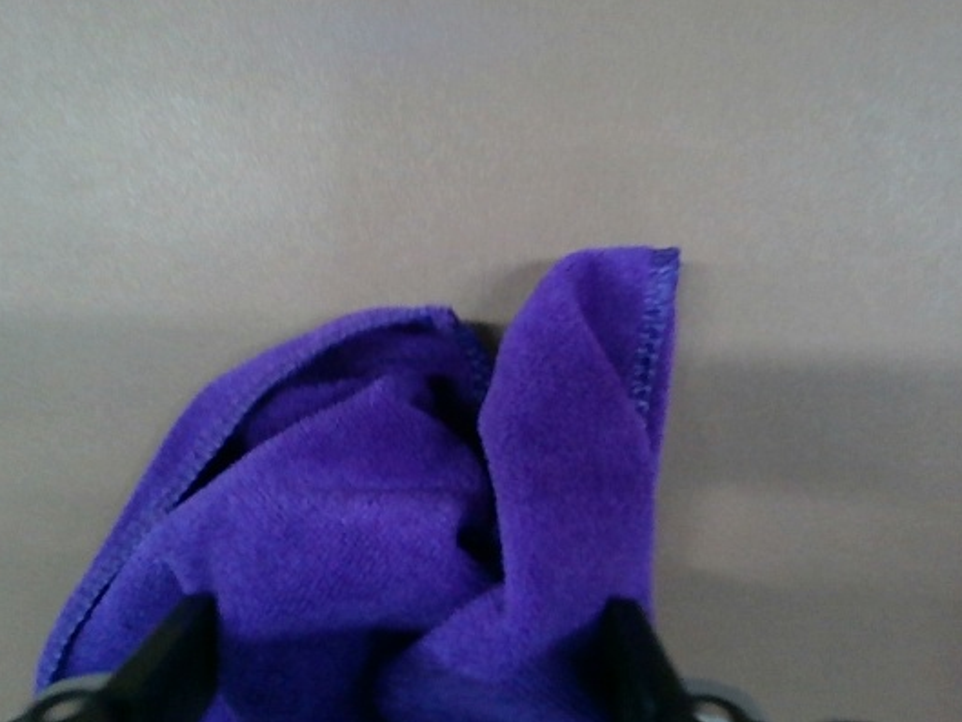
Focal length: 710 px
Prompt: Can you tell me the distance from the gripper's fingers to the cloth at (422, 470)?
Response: Around 4.4 cm

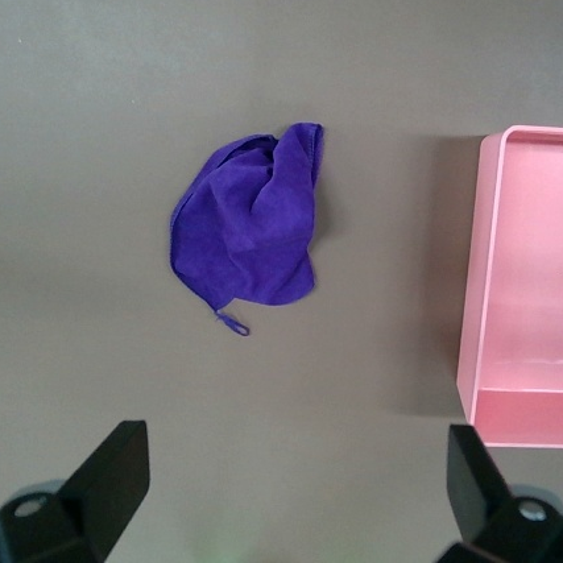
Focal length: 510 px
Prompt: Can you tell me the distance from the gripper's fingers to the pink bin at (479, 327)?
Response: Around 36.8 cm

